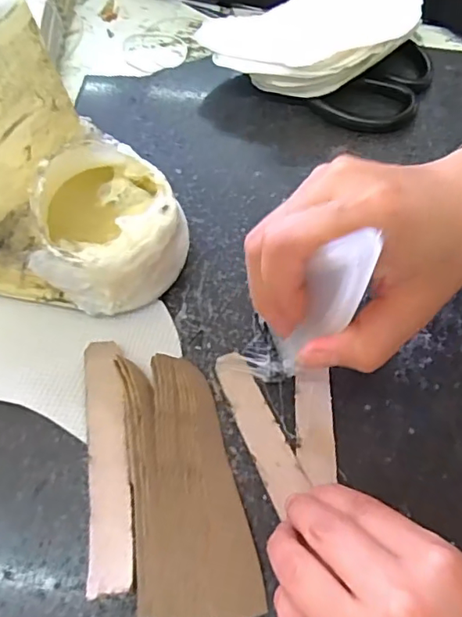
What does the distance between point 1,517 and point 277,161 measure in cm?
25.6

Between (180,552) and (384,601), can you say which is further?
(180,552)

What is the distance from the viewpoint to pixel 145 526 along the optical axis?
0.831 feet

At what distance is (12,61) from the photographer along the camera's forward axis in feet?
0.830

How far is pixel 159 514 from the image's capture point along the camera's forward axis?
0.837 ft

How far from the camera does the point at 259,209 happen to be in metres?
0.341

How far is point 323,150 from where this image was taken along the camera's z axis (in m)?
0.360

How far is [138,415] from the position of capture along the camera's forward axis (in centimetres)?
27.0

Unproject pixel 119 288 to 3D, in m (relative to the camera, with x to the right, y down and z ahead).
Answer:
(-0.057, -0.011, 0.282)

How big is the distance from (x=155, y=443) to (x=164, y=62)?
0.972 ft

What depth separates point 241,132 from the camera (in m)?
0.370

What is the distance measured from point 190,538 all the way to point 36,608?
2.93 inches

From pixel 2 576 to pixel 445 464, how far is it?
0.720 feet

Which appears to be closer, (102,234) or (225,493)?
(225,493)

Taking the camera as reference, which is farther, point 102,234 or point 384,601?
point 102,234

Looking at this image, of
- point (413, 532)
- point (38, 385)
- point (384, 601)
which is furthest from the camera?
point (38, 385)

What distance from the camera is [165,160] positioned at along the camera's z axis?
0.356 m

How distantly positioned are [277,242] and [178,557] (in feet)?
0.487

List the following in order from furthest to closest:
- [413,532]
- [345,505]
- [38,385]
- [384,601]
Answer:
[38,385]
[345,505]
[413,532]
[384,601]

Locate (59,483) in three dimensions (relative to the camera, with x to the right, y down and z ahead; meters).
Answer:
(-0.084, 0.085, 0.276)

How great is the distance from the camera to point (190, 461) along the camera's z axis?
26.8 cm

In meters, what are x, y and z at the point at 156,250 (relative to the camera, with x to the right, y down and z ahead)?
(-0.037, -0.030, 0.277)

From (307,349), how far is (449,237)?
7.1 cm
